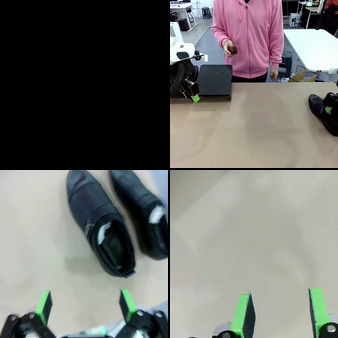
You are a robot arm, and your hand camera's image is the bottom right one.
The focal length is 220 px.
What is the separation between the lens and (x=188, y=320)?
15.66 inches

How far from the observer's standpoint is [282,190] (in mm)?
329

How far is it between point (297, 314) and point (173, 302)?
0.757 ft

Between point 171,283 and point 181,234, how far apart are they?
92 millimetres

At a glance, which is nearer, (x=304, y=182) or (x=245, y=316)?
(x=245, y=316)

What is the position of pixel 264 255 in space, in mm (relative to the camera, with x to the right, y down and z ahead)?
(17, 2, 359)

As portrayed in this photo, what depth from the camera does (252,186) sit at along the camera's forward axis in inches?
12.89

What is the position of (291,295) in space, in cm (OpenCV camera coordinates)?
(6.6, 7.4, 38.1)

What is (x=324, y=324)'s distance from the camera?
101 mm

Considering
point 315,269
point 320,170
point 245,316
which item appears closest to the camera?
point 245,316

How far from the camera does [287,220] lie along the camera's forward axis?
34.3 centimetres

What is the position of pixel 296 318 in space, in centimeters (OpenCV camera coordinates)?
(7.8, 12.1, 39.6)

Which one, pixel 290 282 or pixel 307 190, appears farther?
pixel 290 282

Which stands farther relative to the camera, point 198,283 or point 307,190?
point 198,283

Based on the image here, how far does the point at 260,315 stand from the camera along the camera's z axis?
0.39 meters

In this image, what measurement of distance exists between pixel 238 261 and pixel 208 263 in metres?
0.05

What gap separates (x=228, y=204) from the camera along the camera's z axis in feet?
1.10

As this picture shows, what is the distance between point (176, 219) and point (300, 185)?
0.677 feet

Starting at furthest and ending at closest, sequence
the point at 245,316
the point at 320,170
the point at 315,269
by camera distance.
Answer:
the point at 315,269, the point at 320,170, the point at 245,316

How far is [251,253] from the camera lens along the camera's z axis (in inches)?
14.12

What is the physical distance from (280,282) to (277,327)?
0.316 ft

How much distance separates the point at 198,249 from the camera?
0.36m

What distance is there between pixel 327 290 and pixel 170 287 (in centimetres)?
28.0
